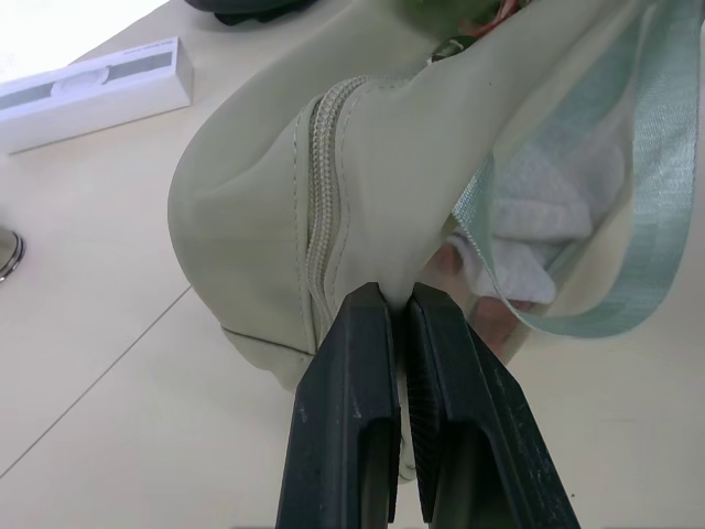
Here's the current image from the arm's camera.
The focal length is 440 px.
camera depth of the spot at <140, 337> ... 26.4 cm.
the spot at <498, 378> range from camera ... 6.6 cm.
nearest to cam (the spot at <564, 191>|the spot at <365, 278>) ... The spot at <365, 278>.
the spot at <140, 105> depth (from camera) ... 39.0 cm.
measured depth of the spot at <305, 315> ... 12.9 cm.
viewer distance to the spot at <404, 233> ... 9.2 cm.
